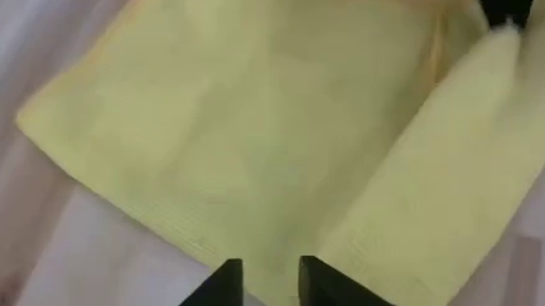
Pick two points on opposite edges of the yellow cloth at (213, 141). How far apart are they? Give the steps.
Actual size ≈ 22.9 cm
Edges: (21, 128), (543, 164)
Size in the image = √((543 − 21)² + (164 − 128)²) = 523 px
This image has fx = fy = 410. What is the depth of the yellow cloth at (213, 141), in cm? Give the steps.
Depth = focal length × actual size ÷ size in the image = 410 × 22.9 ÷ 523 = 18.0 cm
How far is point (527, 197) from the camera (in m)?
0.148
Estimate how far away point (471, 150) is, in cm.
14.0
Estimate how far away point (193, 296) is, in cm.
8.0
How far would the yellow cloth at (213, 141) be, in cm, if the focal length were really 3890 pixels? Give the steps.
Depth = focal length × actual size ÷ size in the image = 3890 × 22.9 ÷ 523 = 170.3 cm
